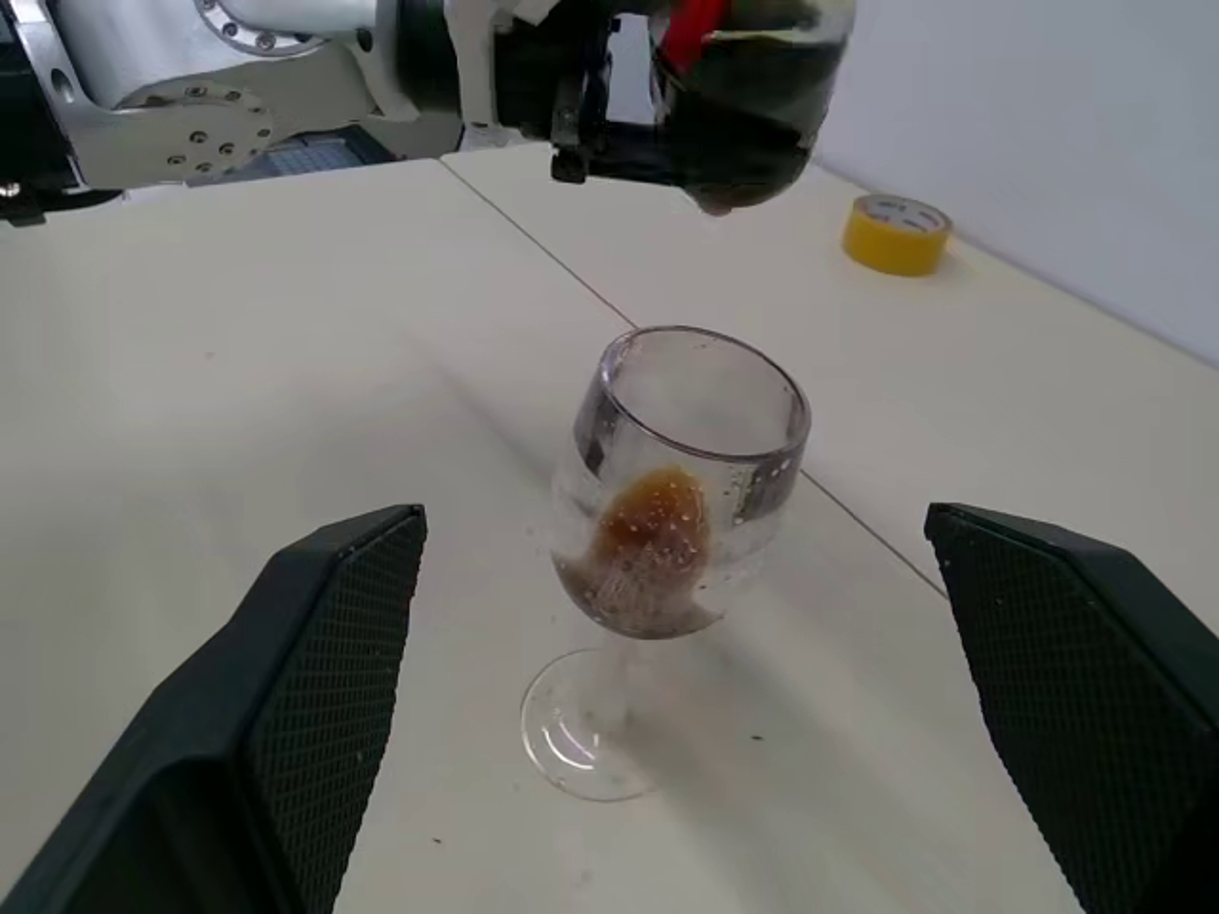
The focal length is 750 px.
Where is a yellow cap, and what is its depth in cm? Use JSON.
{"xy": [896, 237], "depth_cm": 60.2}
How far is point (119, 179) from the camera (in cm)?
25.1
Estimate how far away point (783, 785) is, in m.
0.292
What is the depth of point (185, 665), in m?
0.065
